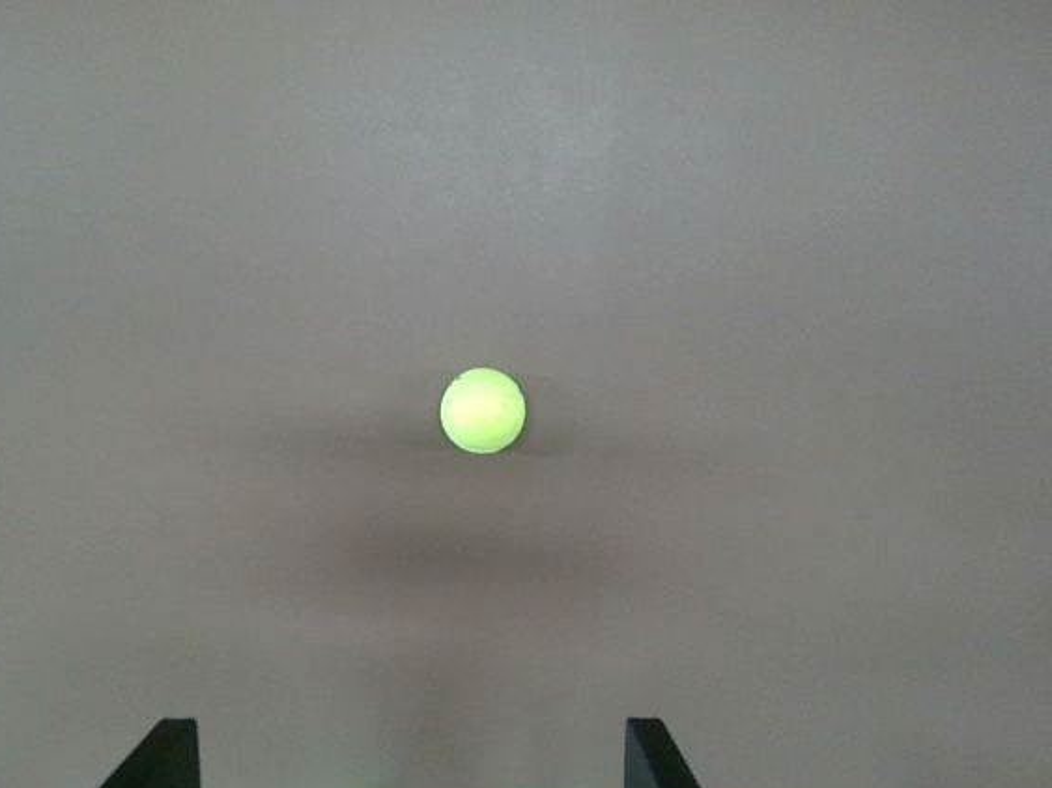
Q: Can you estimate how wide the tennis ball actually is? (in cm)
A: 6.5
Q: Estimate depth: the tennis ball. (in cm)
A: 54.3
